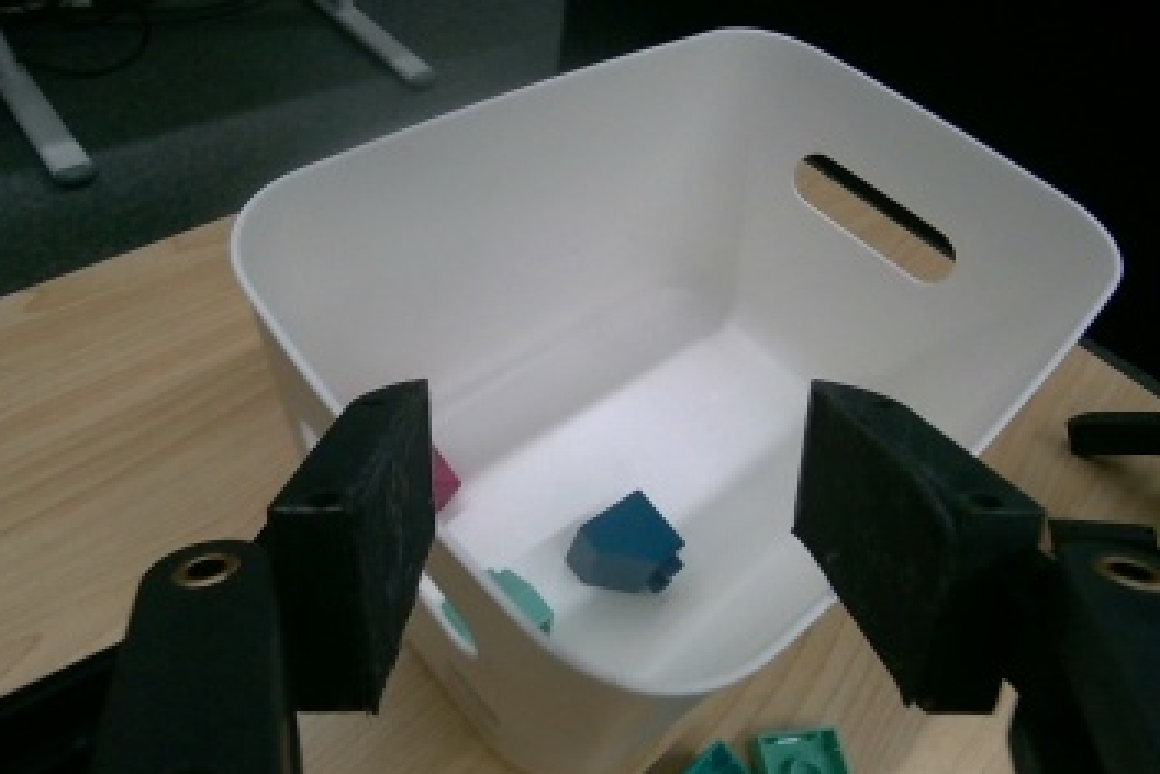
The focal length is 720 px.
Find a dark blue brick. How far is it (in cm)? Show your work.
Pixel: (631, 545)
Opposite edges: (588, 585), (664, 522)
Apparent size = √((664 - 588)² + (585 - 522)²) = 99 px
Real size ≈ 4.1 cm
Depth = focal length × real size / apparent size = 720 × 4.1 / 99 = 29.8 cm
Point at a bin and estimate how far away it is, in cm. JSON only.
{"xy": [673, 199], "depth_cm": 35.4}
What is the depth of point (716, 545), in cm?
31.4
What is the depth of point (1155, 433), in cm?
35.2
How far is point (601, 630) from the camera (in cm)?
28.3
